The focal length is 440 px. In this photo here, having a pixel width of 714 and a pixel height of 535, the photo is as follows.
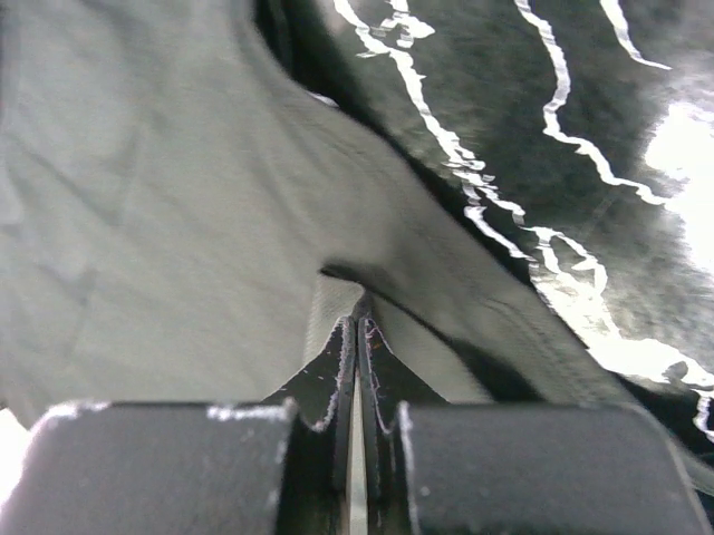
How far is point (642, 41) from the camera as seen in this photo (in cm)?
10.0

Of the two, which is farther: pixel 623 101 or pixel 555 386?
pixel 555 386

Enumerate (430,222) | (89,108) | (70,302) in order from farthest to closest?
(70,302) → (89,108) → (430,222)

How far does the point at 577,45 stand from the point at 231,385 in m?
0.23

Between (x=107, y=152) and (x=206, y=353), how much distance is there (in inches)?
4.57

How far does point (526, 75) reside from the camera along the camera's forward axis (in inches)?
4.47

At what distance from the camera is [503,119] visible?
0.397ft

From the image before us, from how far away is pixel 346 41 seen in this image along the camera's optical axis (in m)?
0.13

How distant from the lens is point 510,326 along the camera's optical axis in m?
0.15

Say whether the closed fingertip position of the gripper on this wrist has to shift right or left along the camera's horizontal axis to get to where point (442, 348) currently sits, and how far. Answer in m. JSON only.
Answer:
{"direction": "right", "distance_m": 0.033}

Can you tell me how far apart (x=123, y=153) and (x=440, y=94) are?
5.96 inches

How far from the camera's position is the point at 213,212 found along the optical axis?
0.19m

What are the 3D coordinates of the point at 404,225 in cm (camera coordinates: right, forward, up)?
(1.5, 15.1, 1.6)

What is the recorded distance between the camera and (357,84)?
135mm

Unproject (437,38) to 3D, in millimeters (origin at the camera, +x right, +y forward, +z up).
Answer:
(21, 119, 64)

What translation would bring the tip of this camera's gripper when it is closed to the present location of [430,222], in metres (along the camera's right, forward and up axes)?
(0.024, -0.004, 0.036)

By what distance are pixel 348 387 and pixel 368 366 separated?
1.2 centimetres

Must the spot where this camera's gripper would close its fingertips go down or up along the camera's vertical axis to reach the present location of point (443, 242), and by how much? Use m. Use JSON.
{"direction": "up", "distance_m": 0.029}

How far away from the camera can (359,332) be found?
0.13m

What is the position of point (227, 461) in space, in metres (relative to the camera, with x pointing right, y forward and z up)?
(-0.010, 0.031, -0.014)

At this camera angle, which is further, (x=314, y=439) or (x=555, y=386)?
(x=555, y=386)

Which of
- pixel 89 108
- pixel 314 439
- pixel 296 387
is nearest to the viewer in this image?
pixel 314 439

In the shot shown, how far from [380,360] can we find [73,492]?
0.259 ft

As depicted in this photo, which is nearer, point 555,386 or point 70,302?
point 555,386

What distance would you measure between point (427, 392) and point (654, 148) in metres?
0.09

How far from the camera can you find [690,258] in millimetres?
116

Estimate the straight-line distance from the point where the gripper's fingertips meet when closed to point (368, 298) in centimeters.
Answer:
2.5
